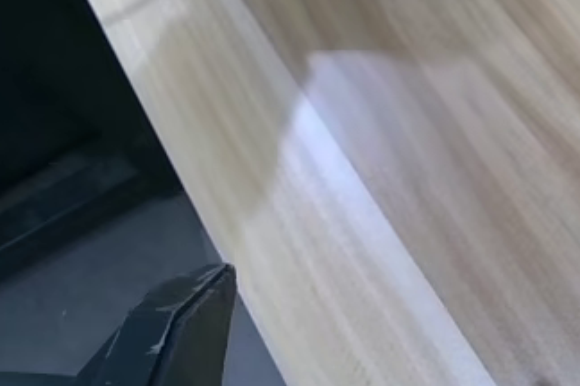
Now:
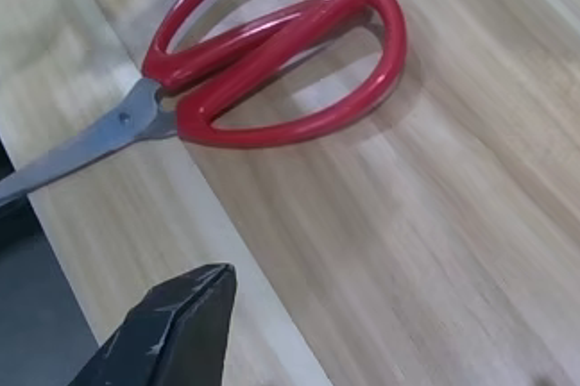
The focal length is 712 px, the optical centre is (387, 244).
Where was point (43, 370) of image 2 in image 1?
hidden
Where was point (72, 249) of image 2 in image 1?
[233, 236]
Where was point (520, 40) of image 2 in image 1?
out of view
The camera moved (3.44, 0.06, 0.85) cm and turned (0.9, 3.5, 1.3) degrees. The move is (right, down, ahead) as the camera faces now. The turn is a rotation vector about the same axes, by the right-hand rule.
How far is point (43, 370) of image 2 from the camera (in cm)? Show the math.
Match in image 1: hidden, so can't triangulate
Estimated depth ≈ 82.8 cm
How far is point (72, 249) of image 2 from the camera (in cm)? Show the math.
Match in image 1: (233, 236)
Lens distortion: small
Corrected for the turn = (233, 236) rotated by (-0.9, -3.5, -1.3) degrees = (187, 251)
Parallax in x = 187 - 72 = 115 px
Pixels from centre = 187 - 387 = -200 px
Depth = (focal length × move right - pixels from centre × move ahead) / parallax = (712 × 3.44 - (-200) × 0.85) / 115 = (2449.28 - (-170)) / 115 = 2619.28 / 115 = 22.8 cm
